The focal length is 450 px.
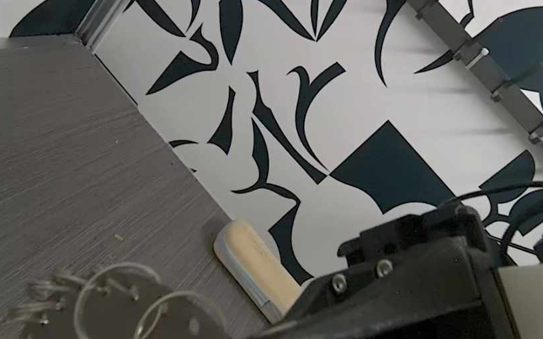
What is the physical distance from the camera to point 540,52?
1.974 ft

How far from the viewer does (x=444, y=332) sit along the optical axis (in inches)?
6.05

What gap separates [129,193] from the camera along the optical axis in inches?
25.12

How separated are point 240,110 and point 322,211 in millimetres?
217

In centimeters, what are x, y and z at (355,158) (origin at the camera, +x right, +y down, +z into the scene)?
(14.0, -2.0, 73.3)

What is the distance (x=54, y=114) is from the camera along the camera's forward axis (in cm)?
62.5

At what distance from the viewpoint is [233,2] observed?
2.374ft

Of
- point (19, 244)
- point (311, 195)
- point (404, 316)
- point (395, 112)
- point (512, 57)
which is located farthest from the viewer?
point (311, 195)

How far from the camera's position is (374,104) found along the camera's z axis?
2.288ft

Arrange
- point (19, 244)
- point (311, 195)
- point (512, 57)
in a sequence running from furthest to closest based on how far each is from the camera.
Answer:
1. point (311, 195)
2. point (512, 57)
3. point (19, 244)

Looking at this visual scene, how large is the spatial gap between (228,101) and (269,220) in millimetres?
214

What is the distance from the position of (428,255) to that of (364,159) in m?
0.595

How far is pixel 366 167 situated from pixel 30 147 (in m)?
0.488

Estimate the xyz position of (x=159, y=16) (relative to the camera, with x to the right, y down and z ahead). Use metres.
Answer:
(-0.196, -0.256, 0.774)

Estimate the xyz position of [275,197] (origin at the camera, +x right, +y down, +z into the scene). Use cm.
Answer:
(1.1, 4.3, 80.3)

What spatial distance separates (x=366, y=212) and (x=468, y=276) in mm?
618

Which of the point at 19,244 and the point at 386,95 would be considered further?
the point at 386,95

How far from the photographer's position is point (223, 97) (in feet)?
2.553

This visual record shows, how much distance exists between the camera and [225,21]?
737 millimetres

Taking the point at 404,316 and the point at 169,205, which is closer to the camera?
the point at 404,316

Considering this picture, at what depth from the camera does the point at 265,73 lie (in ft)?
2.433

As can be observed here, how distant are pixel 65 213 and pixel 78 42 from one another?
0.371 m

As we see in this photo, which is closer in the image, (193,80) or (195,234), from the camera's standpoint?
(195,234)
